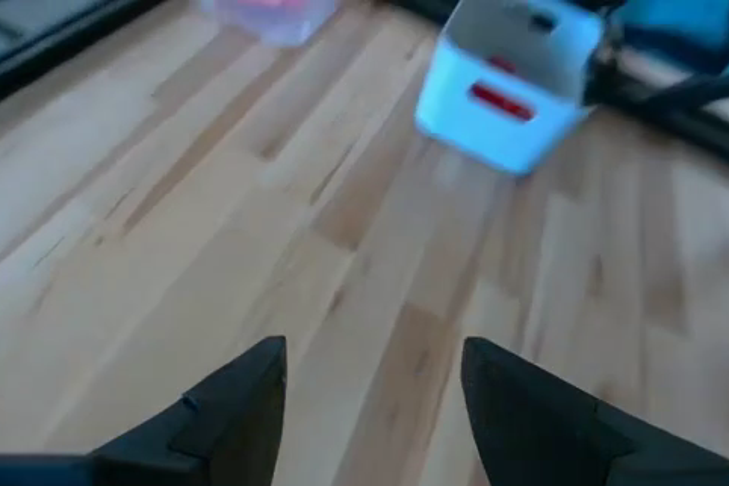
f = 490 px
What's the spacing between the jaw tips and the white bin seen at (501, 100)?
roughly 36.1 cm
